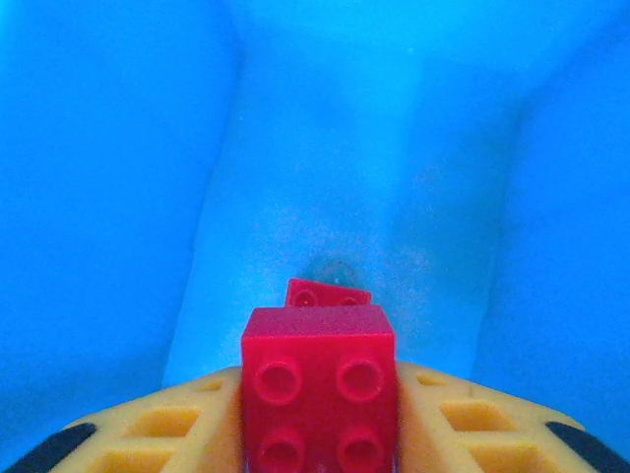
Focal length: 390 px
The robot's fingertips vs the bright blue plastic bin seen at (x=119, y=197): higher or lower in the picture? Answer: lower
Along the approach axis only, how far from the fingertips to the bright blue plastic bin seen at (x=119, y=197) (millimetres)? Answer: 34 mm
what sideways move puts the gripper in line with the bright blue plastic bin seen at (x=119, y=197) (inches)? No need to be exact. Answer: left: 2 in
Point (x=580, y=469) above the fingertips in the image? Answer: no
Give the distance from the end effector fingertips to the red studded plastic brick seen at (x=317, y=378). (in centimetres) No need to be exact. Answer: 2 cm
